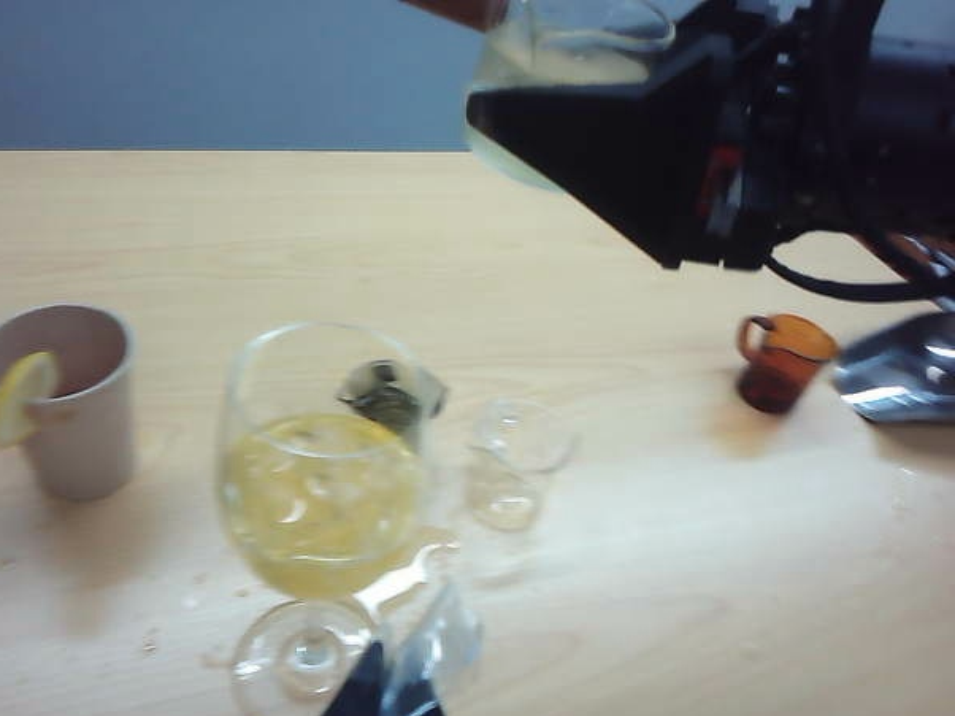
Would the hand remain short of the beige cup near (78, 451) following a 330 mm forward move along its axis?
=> no
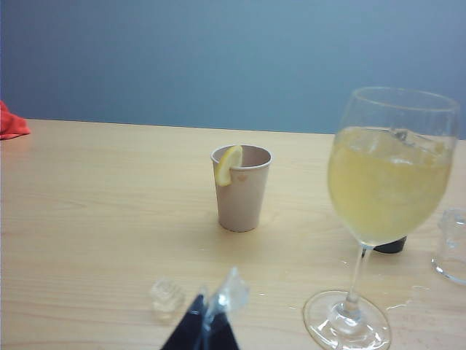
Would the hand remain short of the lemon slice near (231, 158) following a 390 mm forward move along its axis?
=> no
